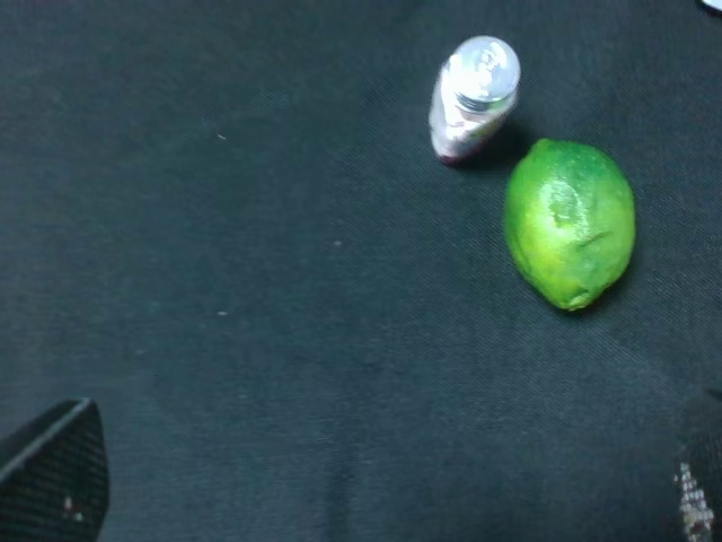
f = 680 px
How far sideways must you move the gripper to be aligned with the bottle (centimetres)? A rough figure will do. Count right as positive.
5
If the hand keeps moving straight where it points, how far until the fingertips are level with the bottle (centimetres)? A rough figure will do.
21
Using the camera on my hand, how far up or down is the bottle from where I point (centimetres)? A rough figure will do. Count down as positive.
-3
